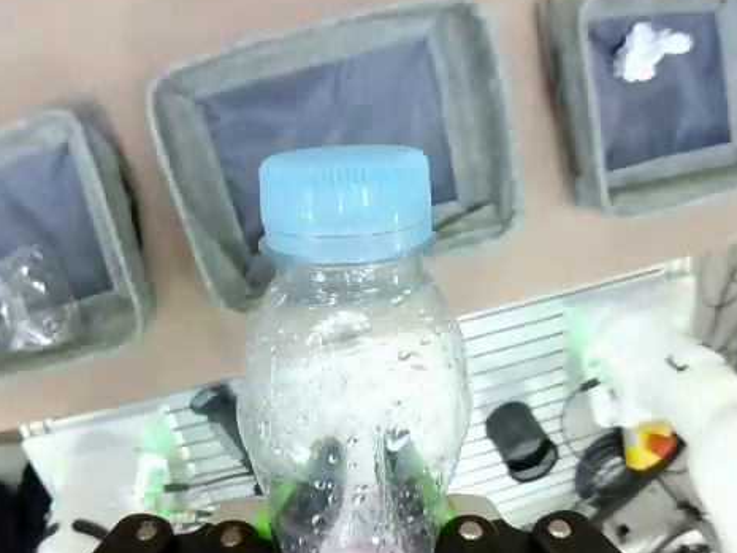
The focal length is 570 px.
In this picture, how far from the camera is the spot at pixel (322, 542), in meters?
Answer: 0.105 meters
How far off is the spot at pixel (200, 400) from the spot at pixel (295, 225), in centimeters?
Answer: 69.5 centimeters
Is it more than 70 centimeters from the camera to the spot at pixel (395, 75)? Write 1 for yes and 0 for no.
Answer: 0
